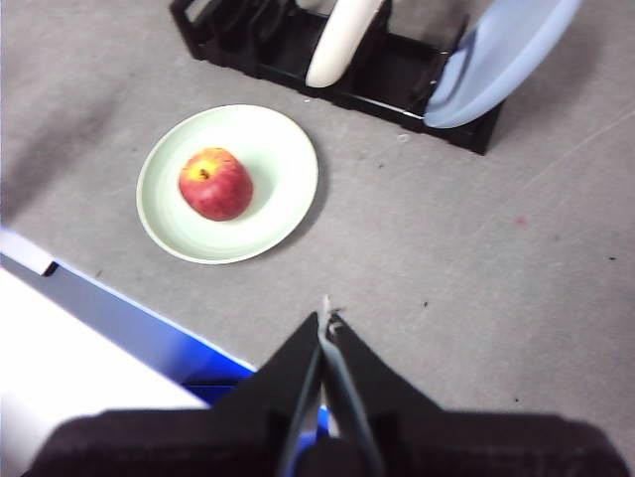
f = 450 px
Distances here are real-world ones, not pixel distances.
Straight-line distance, the spot at (263,286) to the spot at (205,30): 34.2cm.
The distance between the camera and the spot at (391,440) comes out to 6.2cm.
The depth at the spot at (25,54) is 63.2cm.
Looking at the spot at (176,58) and the spot at (263,286), what sits nearer the lens is the spot at (263,286).
